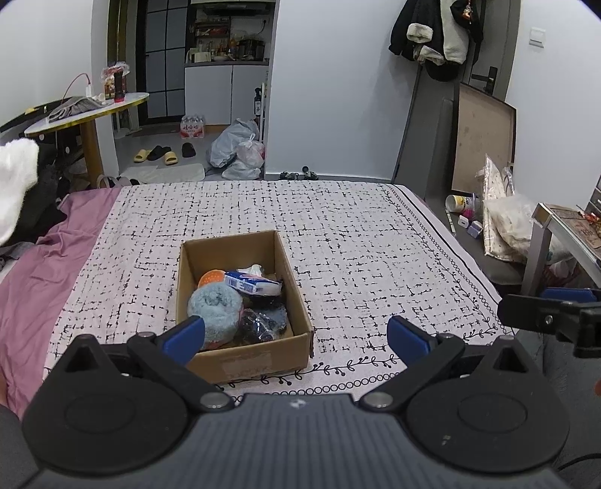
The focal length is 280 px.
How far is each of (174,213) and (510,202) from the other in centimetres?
98.9

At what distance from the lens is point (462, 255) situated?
602 mm

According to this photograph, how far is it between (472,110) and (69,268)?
130.5 cm

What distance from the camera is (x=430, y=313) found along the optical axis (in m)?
0.469

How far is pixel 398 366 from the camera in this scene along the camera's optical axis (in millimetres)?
384

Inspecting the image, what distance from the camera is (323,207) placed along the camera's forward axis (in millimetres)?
727

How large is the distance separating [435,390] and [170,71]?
11.510 feet

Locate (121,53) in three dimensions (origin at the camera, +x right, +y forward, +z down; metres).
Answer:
(-1.984, 2.092, -2.246)

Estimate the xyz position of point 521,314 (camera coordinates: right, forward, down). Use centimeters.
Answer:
(12.3, 11.3, 3.4)

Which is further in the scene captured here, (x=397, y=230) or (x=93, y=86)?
(x=93, y=86)

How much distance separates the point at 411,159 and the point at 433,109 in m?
0.385

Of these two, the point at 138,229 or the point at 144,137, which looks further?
the point at 144,137

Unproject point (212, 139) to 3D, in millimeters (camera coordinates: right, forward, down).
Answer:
(-787, 2384, -1042)

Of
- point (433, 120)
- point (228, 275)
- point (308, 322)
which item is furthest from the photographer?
point (433, 120)

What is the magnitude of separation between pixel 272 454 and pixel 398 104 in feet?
6.280

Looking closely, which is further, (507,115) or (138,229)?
(507,115)

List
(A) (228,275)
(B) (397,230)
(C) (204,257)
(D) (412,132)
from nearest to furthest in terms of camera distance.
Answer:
(A) (228,275), (C) (204,257), (B) (397,230), (D) (412,132)

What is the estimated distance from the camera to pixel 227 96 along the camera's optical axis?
2388 mm

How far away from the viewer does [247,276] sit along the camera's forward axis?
0.384m

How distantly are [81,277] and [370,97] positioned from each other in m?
1.712

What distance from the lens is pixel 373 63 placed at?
4.446 ft

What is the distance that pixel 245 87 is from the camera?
236.3 centimetres

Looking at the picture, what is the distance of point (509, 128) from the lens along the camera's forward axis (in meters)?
0.811
